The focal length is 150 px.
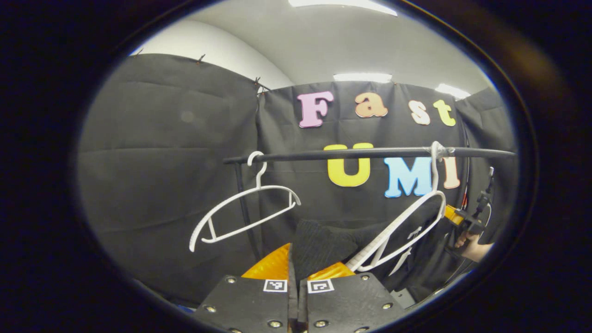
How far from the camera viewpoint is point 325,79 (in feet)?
7.99

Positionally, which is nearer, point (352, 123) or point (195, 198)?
point (195, 198)

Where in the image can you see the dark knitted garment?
(323,245)

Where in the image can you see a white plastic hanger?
[403, 231]

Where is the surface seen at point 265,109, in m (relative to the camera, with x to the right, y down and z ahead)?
(-0.234, -0.535, 1.074)

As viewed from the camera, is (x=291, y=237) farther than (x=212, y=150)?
Yes

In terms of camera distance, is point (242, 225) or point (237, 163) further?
point (242, 225)

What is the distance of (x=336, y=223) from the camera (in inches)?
35.43

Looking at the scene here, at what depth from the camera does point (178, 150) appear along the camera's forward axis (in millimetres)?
567

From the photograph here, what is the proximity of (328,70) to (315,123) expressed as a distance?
2.07 meters

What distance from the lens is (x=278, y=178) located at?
1.03 m

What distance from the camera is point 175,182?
547 mm

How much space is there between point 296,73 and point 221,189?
8.665ft

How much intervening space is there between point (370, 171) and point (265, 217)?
0.82 meters

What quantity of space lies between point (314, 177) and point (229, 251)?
0.80 metres

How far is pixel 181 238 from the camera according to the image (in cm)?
51.8

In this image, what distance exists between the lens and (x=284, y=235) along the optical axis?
1.01m

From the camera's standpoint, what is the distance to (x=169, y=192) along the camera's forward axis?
1.671 feet

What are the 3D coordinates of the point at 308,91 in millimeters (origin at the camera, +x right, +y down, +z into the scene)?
(106, -690, 1006)
